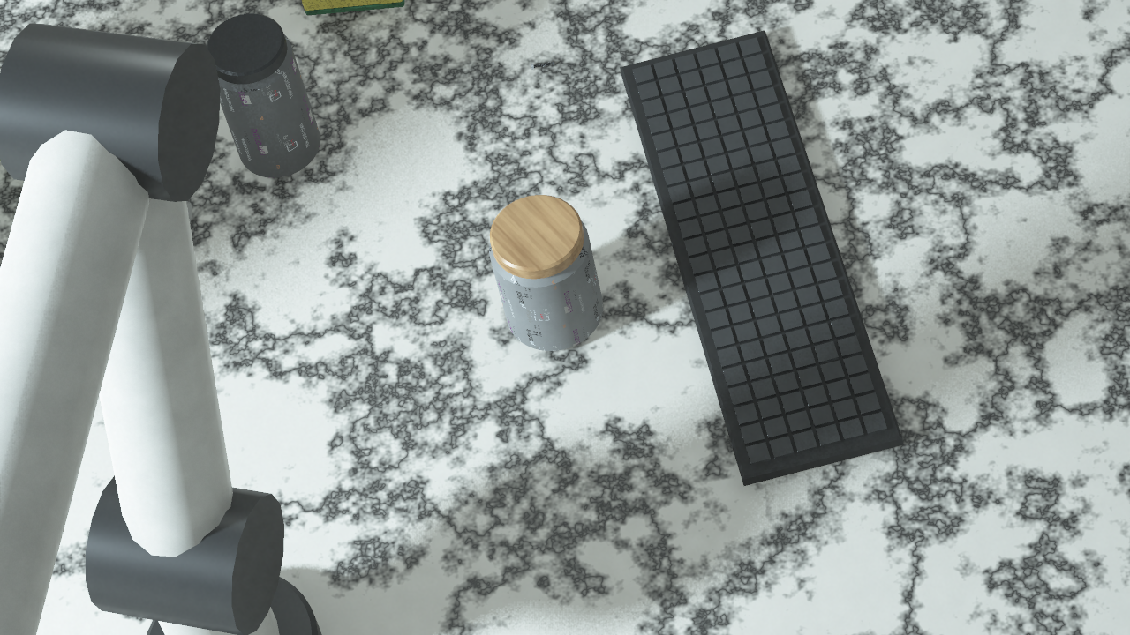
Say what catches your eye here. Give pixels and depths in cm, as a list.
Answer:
- keyboard [759,260]: 257.6 cm

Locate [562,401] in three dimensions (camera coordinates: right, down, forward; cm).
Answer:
(-0.2, 6.8, 254.2)

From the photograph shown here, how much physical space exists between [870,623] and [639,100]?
1.774ft

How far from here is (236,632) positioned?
227.5 cm

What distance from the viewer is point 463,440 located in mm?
2533

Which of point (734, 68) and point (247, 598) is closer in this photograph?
point (247, 598)

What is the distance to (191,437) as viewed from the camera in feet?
7.171

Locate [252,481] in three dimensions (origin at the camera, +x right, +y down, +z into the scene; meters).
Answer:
(-0.254, 0.133, 2.538)

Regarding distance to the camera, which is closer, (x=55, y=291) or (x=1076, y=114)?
(x=55, y=291)

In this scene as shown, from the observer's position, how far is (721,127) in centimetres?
265.4

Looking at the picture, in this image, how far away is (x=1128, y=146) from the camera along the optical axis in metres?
2.608

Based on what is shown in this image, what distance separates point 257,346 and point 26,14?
0.449 metres

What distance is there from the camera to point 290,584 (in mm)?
2442

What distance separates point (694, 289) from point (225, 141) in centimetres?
45.6

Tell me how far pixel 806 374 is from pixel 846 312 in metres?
0.066

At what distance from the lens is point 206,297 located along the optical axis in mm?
2647

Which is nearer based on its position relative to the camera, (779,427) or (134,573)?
(134,573)

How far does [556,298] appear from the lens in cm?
250.3
